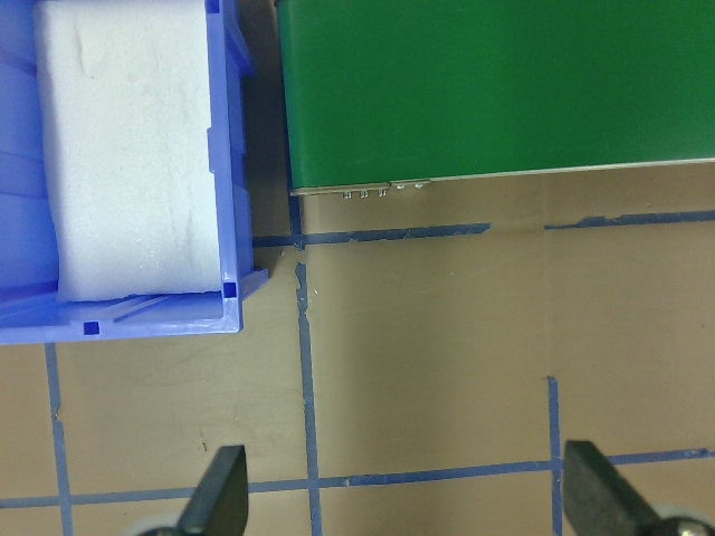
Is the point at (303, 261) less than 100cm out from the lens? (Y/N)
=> Y
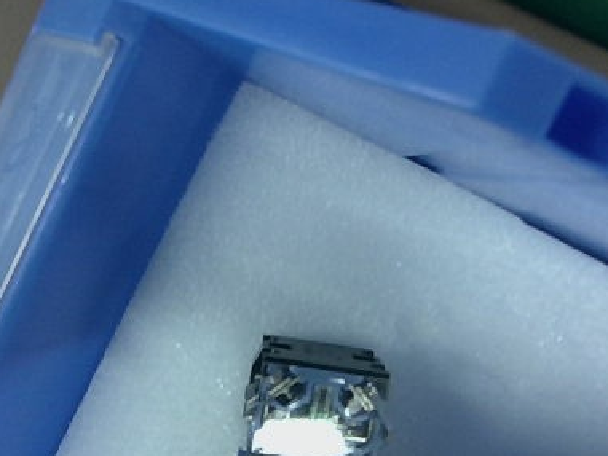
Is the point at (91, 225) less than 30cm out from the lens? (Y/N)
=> Y
